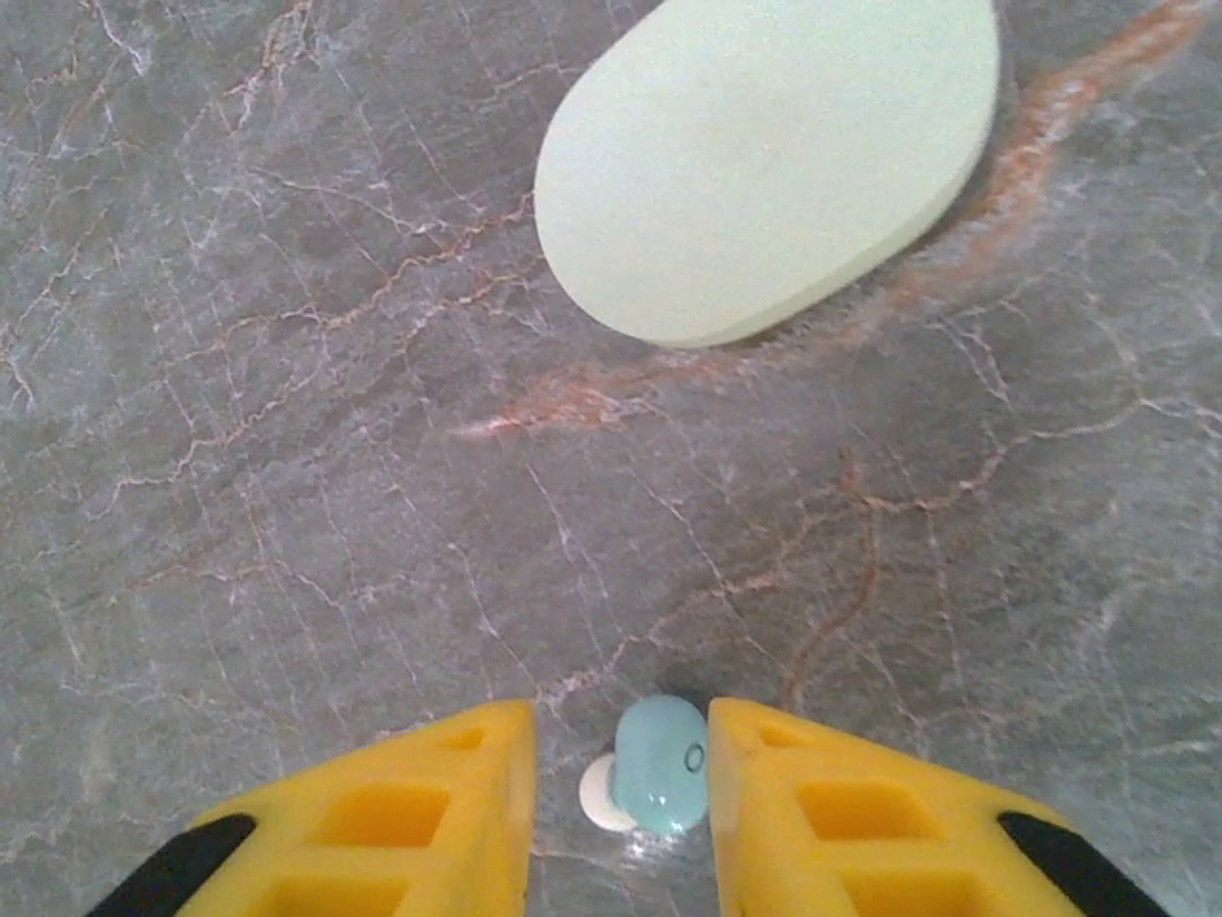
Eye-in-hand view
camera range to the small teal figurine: 11.5 centimetres.
